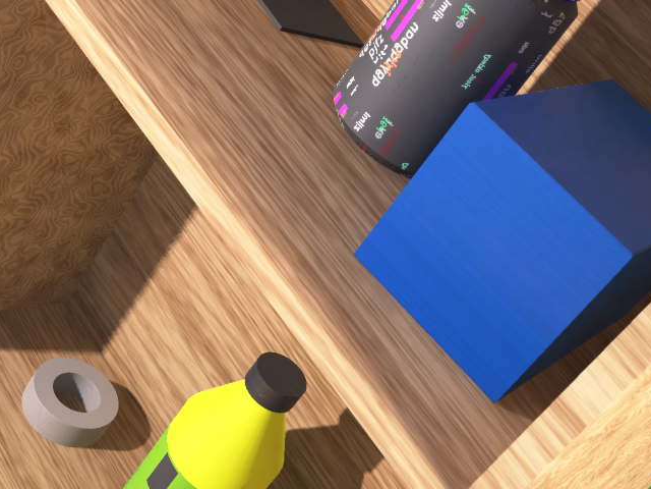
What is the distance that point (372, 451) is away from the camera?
2.128 ft

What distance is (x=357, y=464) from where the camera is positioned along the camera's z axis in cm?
65.6

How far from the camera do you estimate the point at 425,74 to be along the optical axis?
469 millimetres

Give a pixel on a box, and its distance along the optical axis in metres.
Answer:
[541, 226], 0.385 metres

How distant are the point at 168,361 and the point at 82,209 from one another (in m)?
0.11

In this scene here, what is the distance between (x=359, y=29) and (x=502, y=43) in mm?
154

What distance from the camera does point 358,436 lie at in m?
0.65

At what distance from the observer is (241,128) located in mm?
453

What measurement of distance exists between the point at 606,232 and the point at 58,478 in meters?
0.43

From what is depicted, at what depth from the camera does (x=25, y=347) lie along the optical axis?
0.76m

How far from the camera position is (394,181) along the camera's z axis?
0.49 m

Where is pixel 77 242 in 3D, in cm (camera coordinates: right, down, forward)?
(-16.4, -0.1, 76.6)

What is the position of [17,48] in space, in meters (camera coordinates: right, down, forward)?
(-0.159, -0.101, 0.598)

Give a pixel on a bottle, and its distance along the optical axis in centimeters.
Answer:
(227, 433), 59.7 centimeters

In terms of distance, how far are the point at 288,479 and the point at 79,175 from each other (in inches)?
8.81

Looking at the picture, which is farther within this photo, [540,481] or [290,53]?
[290,53]

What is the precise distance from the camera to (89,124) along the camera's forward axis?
0.68m
